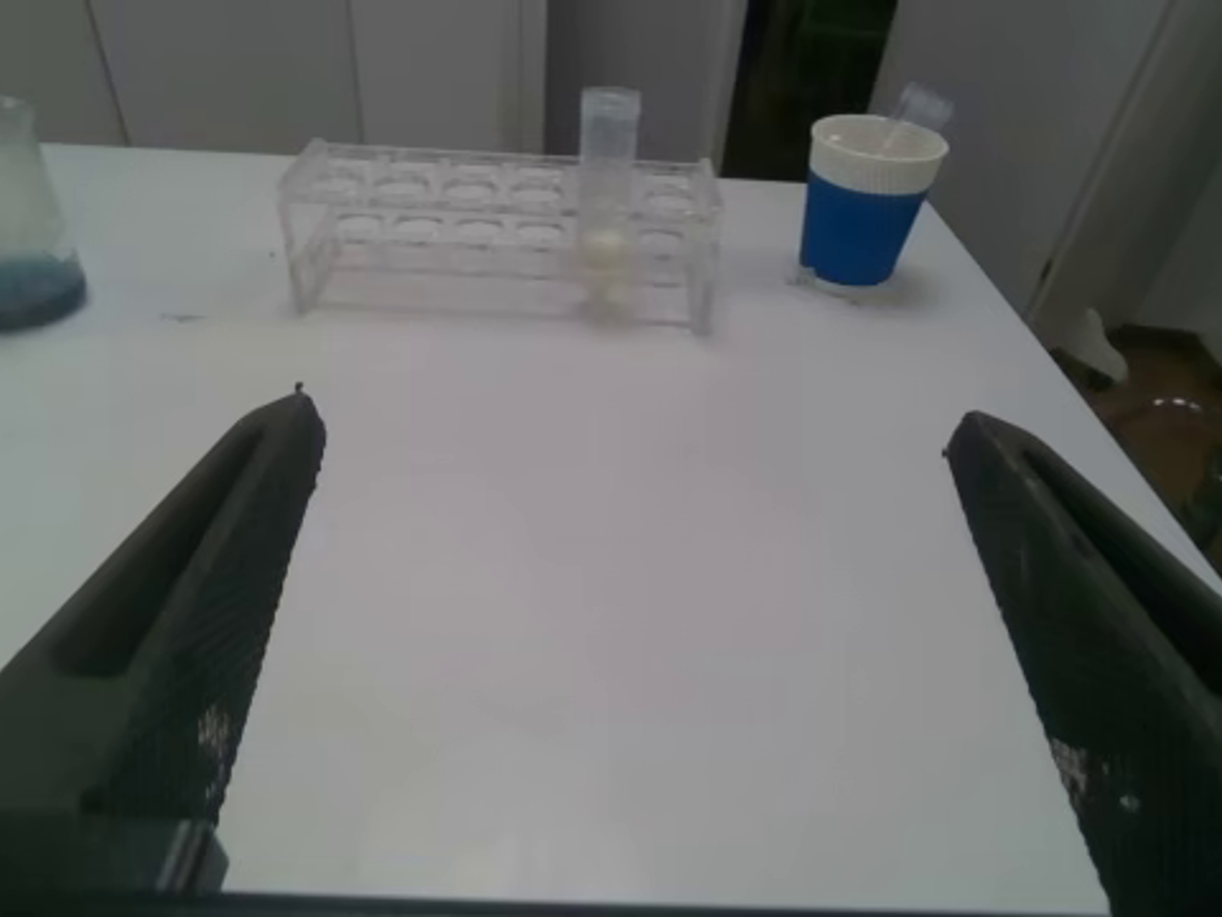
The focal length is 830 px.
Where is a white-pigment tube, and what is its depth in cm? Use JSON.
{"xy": [607, 207], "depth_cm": 45.7}
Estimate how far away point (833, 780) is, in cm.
26.5
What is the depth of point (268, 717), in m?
0.275
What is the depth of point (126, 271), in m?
0.502
